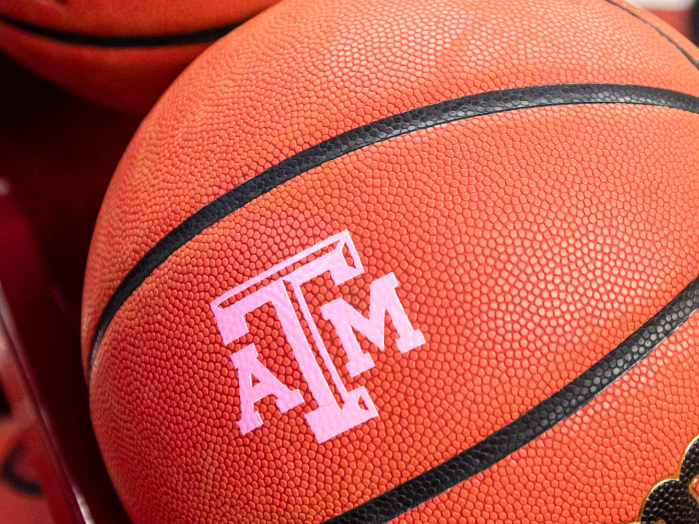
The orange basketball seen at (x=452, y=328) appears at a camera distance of 17 inches.
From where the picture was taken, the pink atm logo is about 17 inches away.
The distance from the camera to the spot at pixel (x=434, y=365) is 17 inches.
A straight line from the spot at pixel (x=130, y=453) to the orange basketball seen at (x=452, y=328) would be 5 inches long.
